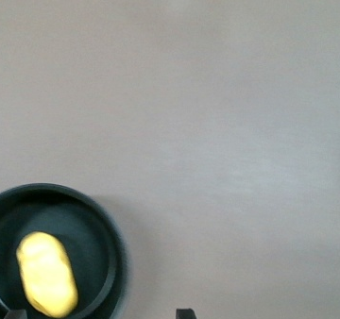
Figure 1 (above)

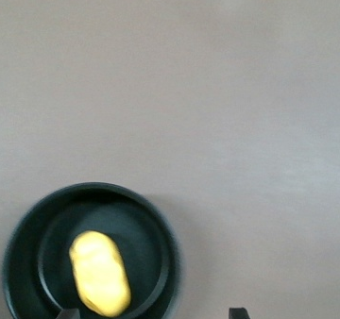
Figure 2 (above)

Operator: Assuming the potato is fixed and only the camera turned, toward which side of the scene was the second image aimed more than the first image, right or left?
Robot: left
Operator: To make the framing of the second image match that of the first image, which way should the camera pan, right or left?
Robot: right
